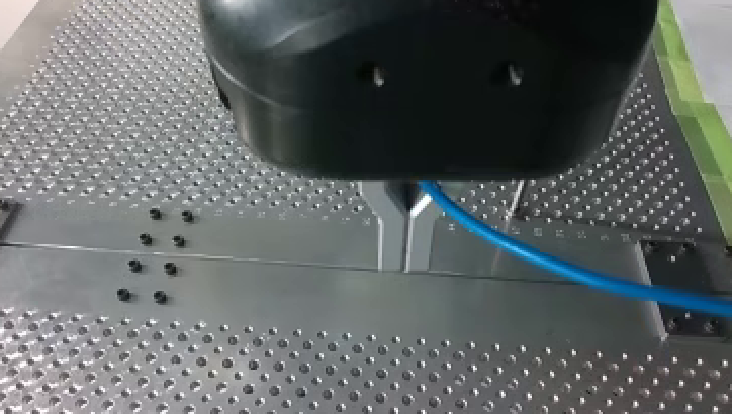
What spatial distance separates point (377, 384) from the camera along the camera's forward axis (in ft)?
1.525

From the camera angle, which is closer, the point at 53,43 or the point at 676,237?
the point at 676,237

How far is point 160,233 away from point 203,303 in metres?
0.091

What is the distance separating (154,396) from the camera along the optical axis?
1.502 ft

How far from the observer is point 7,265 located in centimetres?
52.8

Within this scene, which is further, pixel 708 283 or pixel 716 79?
pixel 716 79

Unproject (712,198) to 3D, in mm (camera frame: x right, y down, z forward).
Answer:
(340, -8, 608)

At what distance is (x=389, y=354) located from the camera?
48.3cm

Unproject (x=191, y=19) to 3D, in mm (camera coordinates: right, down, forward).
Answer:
(-225, -241, 796)

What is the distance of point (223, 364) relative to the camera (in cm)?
47.3

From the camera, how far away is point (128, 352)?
0.478 m

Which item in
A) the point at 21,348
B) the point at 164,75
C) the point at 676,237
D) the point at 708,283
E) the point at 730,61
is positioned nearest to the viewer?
the point at 21,348

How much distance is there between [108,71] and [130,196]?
0.689 feet

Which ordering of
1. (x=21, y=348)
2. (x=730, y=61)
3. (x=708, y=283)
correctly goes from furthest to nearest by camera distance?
1. (x=730, y=61)
2. (x=708, y=283)
3. (x=21, y=348)

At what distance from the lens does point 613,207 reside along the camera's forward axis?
0.597 metres

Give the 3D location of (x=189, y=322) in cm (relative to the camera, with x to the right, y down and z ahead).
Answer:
(-14.4, 9.4, 49.7)

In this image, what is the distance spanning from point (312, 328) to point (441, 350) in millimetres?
106

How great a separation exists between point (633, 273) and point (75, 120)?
1.897 ft

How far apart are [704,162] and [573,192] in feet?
0.502

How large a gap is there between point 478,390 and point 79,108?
0.512m

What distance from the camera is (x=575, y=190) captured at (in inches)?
23.98

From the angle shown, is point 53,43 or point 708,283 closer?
point 708,283

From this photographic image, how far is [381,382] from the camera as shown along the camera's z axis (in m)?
0.466
